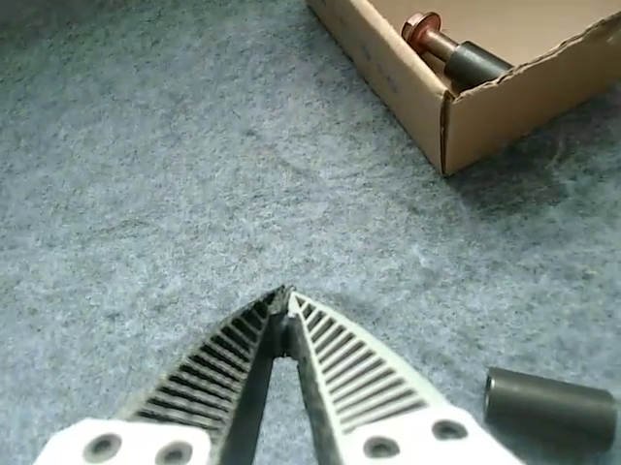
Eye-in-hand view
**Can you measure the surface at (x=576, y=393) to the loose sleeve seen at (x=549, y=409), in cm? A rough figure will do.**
1

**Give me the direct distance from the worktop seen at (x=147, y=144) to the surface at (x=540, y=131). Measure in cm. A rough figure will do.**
20

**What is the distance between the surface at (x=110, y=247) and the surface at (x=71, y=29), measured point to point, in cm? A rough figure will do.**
20

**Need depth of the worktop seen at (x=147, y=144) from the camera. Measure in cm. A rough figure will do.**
25

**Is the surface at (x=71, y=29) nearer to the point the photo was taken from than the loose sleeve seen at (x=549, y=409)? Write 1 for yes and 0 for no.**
0

